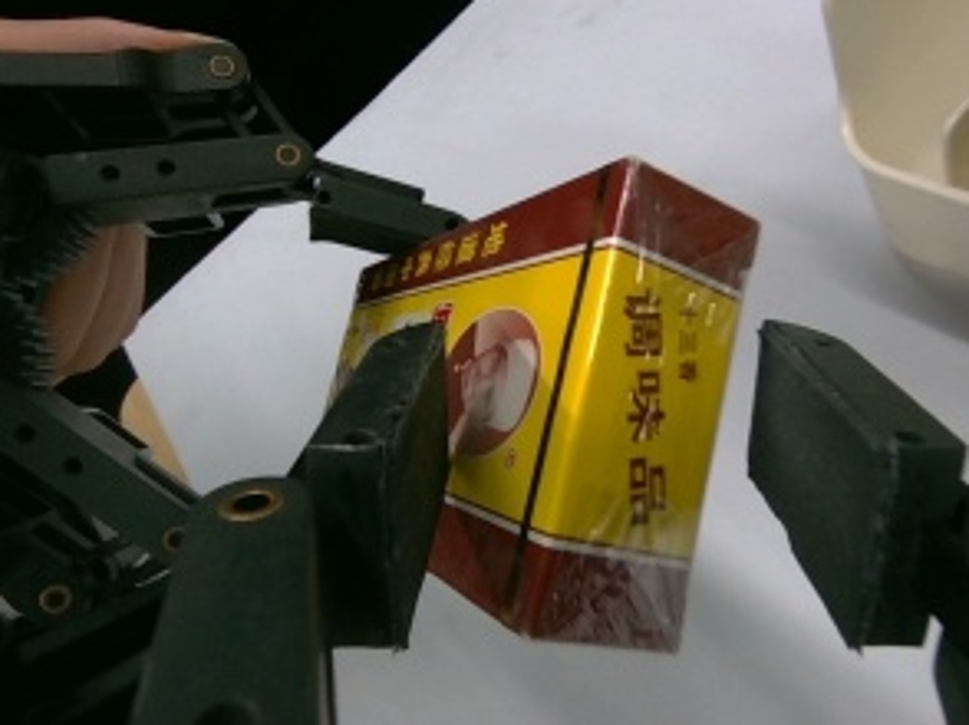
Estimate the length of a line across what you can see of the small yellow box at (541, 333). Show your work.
Real size ~ 6.2 cm
Edges: (488, 611), (571, 181)
Apparent size = sqrt((571 - 488)**2 + (611 - 181)**2) = 438 px
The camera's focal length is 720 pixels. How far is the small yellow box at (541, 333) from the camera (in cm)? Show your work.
Depth = focal length * real size / apparent size = 720 * 6.2 / 438 = 10.2 cm
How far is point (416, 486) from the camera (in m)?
0.079
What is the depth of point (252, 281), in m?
0.411
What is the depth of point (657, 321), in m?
0.099
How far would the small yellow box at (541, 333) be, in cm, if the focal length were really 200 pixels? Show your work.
Depth = focal length * real size / apparent size = 200 * 6.2 / 438 = 2.8 cm
